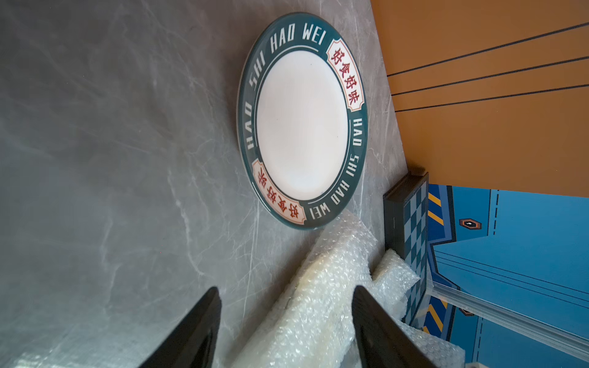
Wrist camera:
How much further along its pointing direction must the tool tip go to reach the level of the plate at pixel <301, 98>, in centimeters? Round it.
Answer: 17 centimeters
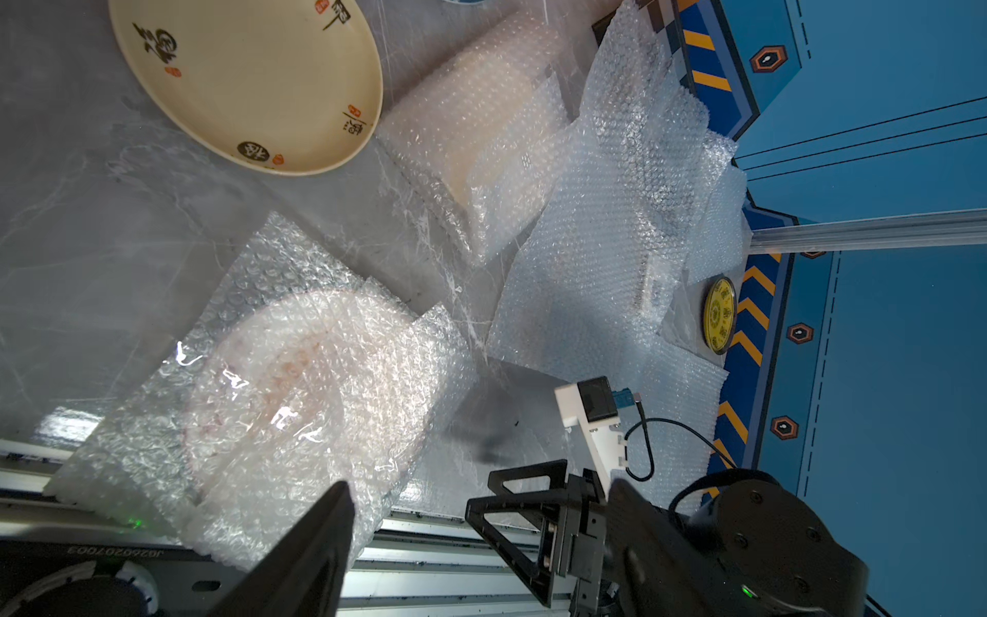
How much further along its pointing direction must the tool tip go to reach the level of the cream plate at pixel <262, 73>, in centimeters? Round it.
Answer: 22 centimeters
